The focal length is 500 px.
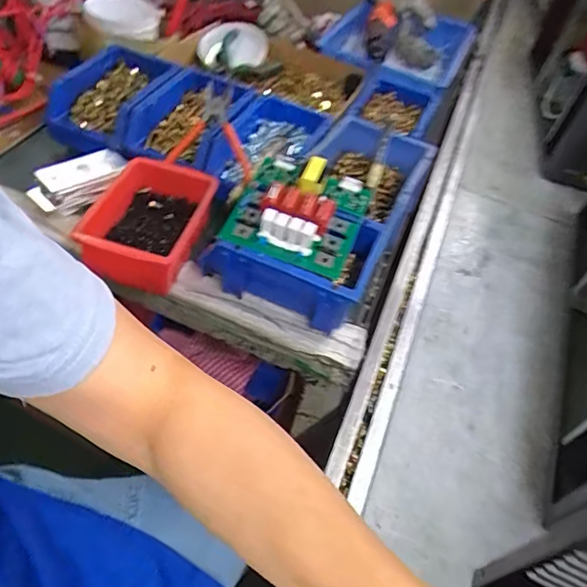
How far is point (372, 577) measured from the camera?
0.216m

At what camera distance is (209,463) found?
0.274m

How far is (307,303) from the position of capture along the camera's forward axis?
493 mm

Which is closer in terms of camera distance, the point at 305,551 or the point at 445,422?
the point at 305,551

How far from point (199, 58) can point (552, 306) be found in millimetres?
602

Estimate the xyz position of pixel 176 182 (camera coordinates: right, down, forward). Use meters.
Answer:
(-0.128, -0.122, 0.546)

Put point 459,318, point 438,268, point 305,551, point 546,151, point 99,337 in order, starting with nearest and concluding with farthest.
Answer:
point 305,551, point 99,337, point 459,318, point 438,268, point 546,151

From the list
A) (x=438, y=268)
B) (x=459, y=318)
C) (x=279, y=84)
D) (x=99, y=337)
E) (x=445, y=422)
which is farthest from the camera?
(x=279, y=84)

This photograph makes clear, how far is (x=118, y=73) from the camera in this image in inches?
26.28

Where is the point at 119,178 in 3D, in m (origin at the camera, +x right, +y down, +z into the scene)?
(-0.190, -0.126, 0.547)

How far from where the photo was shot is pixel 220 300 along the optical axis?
49.8 centimetres

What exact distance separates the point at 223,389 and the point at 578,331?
0.459 meters

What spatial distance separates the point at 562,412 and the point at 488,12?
1.236m

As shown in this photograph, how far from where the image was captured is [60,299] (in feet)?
0.808

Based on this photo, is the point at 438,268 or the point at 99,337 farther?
the point at 438,268

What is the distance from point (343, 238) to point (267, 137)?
24.2 centimetres

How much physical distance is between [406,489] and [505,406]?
0.481 feet

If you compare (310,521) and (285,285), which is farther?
(285,285)

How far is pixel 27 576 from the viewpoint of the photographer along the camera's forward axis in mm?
405

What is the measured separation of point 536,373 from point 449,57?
634 millimetres

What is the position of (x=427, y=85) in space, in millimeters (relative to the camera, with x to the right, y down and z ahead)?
(192, -298, 717)

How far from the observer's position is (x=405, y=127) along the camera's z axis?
27.62 inches

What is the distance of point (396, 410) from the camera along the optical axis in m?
0.482
